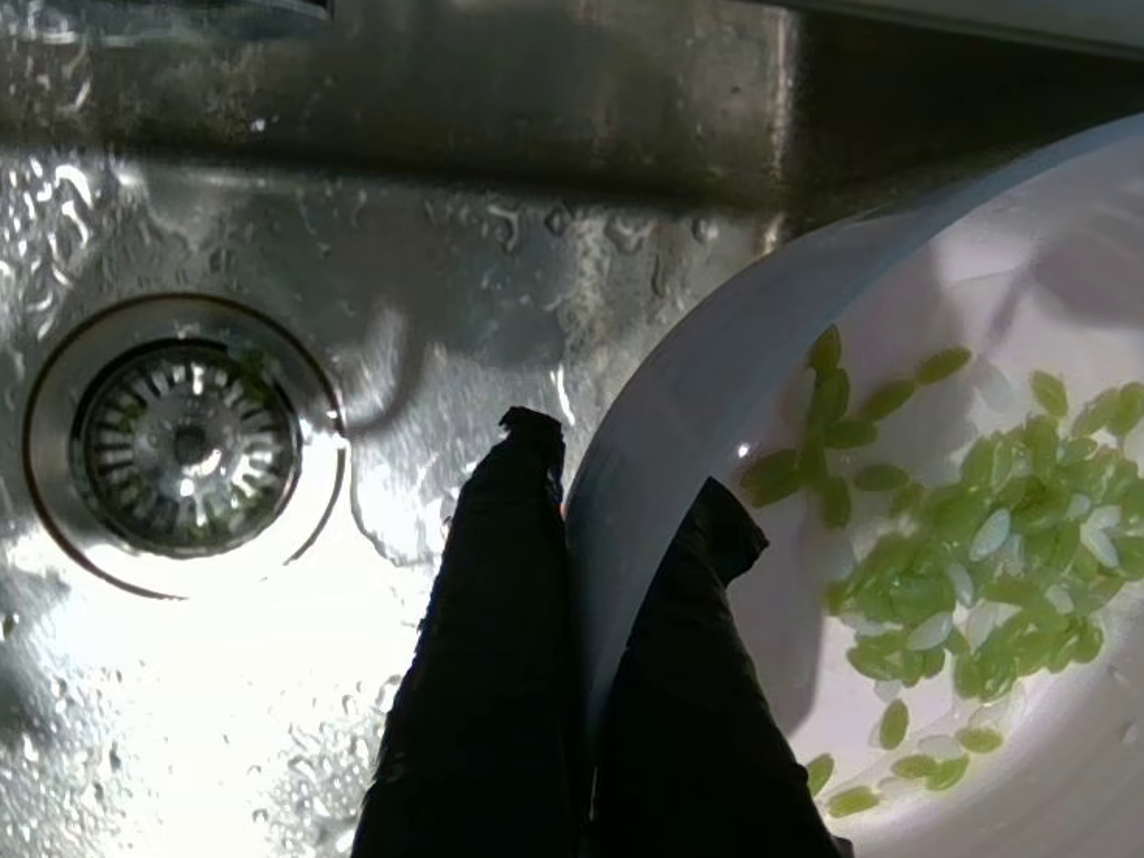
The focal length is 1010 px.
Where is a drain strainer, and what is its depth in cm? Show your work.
Position in the image: (179, 422)
Edge pixels: (32, 480), (331, 407)
Span in the image = sqrt((331 - 32)^2 + (480 - 407)^2) = 308 px
Physical span ≈ 11.4 cm
Depth = focal length * physical span / span in the image = 1010 * 11.4 / 308 = 37.4 cm
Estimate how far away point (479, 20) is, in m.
0.36
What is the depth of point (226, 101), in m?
0.35
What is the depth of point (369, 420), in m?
0.39
